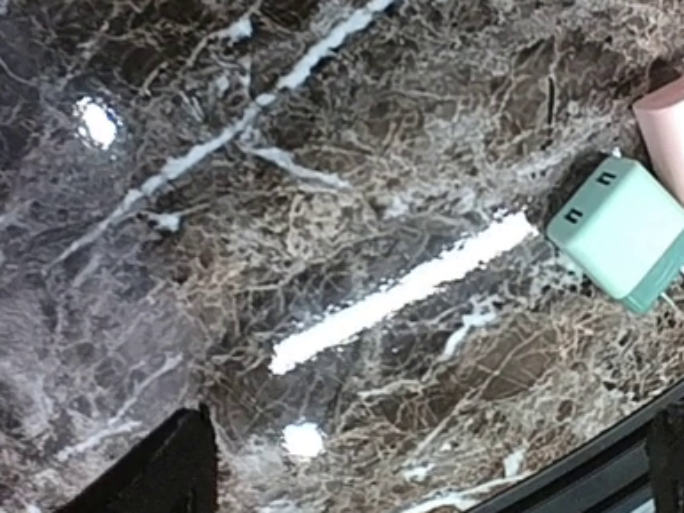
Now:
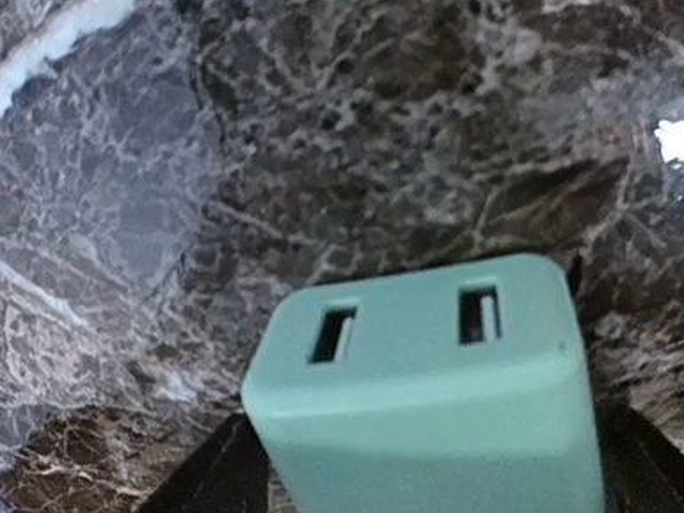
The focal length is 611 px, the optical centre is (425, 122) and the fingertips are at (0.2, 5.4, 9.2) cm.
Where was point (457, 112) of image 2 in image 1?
[494, 32]
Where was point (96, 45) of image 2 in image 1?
[354, 37]
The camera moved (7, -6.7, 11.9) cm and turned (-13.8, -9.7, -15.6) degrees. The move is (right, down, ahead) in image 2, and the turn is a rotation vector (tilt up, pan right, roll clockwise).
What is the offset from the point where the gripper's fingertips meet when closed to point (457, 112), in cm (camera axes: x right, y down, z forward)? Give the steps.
Same point in image 1: (494, 32)
Lens distortion: small
Corrected for the turn = (494, 32) rotated by (13.8, 9.7, 15.6) degrees = (655, -92)
Disparity in y = -92 - 112 = -204 px
Pixels from centre = -92 - 122 = -214 px
Depth = (focal length * move down - pixels from centre * move ahead) / disparity = (611 * (-6.7) - (-214) * 11.9) / (-204) = (-4093.7 - (-2546.6)) / (-204) = -1547.1 / (-204) = 7.6 cm
Right of the camera = (x - centre x) * depth / focal length = (457 - 425) * 7.6 / 611 = 0.4 cm
Down from the camera = (y - centre y) * depth / focal length = (112 - 122) * 7.6 / 611 = -0.1 cm
From the fingertips = (right, down, depth) - fingertips = (0.4, -0.1, 7.6) - (0.2, 5.4, 9.2) = (0.2, -5.5, -1.6) cm
Between the fingers? no
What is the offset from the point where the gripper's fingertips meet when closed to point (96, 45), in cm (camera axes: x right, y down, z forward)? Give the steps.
Same point in image 1: (354, 37)
Lens distortion: too large to triangulate
Depth ~ 7.4 cm
Right of the camera ~ -4.4 cm
Down from the camera ~ -1.0 cm
From the fingertips = (right, down, depth) - fingertips = (-4.4, -1.0, 7.4) - (0.2, 5.4, 9.2) = (-4.6, -6.4, -1.8) cm
Between the fingers? no
